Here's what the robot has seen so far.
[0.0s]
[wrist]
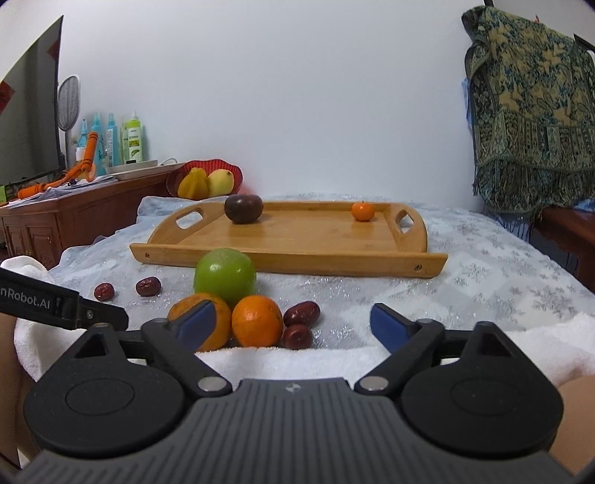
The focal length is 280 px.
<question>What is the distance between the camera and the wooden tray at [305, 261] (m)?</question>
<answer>Looks like 0.280 m.</answer>
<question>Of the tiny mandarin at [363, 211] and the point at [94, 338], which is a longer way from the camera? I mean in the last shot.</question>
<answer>Farther: the tiny mandarin at [363, 211]</answer>
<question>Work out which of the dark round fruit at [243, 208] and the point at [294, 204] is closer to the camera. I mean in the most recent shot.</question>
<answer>The dark round fruit at [243, 208] is nearer the lens.</answer>
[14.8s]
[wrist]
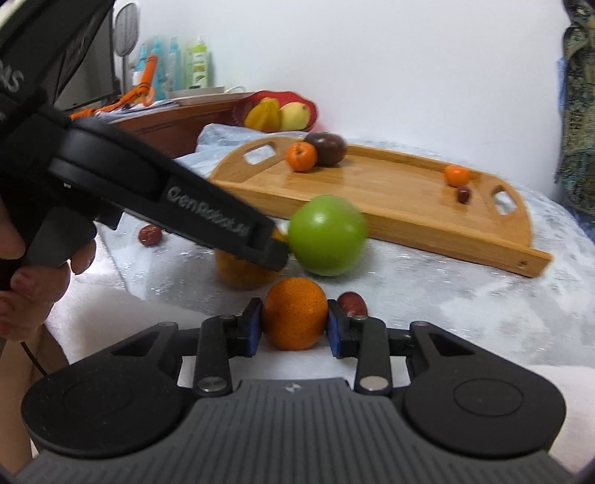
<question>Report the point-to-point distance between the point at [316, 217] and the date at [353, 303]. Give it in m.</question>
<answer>I get 0.066 m.</answer>
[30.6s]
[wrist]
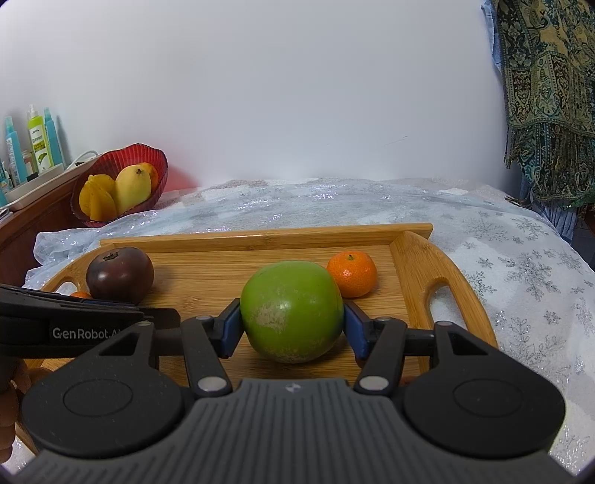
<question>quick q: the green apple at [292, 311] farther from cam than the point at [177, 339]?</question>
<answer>yes</answer>
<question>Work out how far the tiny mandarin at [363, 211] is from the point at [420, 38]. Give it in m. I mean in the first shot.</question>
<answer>That's roughly 0.649 m.</answer>
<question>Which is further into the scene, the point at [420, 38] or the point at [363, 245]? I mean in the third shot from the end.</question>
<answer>The point at [420, 38] is the more distant one.</answer>
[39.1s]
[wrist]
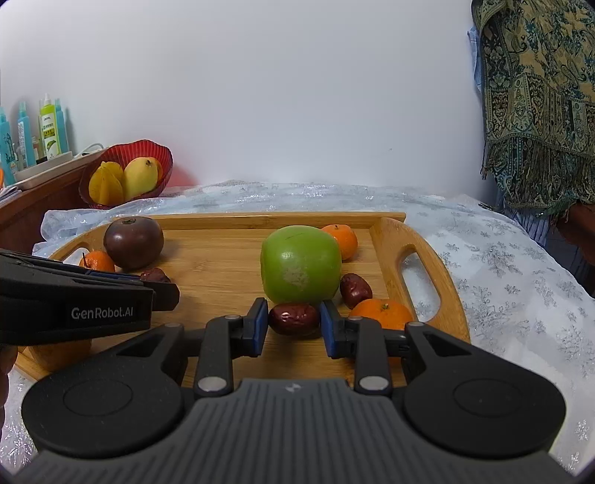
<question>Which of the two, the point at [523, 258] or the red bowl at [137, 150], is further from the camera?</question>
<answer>The red bowl at [137, 150] is deeper.</answer>
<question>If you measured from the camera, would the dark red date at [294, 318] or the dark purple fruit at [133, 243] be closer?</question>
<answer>Should be the dark red date.</answer>
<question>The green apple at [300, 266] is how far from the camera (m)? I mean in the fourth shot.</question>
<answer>0.161 m, roughly.</answer>
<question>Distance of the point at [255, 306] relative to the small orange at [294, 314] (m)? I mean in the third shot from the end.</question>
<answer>~0.018 m</answer>
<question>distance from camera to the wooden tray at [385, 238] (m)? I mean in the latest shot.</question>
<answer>I'd estimate 0.257 m.</answer>
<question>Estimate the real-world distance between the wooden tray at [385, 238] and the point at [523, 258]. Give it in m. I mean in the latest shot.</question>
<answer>About 0.194 m apart.</answer>
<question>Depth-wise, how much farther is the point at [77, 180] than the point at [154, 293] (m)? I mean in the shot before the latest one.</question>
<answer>The point at [77, 180] sits 0.223 m further back.</answer>
